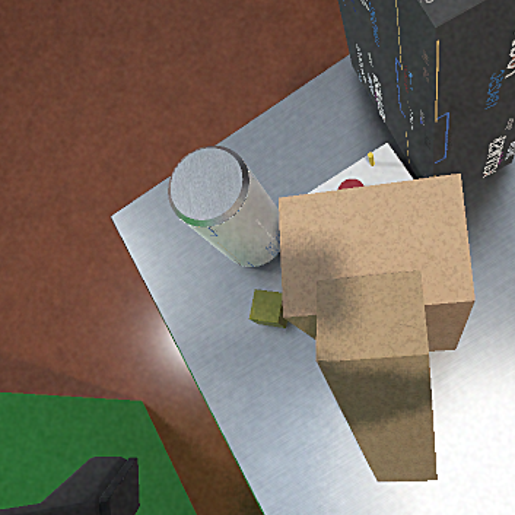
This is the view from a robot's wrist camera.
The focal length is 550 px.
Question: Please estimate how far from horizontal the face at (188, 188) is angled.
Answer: 0 degrees

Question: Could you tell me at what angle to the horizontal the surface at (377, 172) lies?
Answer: 1 degree

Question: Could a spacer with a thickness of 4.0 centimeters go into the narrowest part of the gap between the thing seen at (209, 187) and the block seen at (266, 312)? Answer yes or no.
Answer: no

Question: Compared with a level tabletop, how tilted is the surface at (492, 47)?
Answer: 90 degrees

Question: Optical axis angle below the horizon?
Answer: 66 degrees

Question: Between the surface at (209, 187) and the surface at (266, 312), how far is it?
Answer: 12.4 centimeters

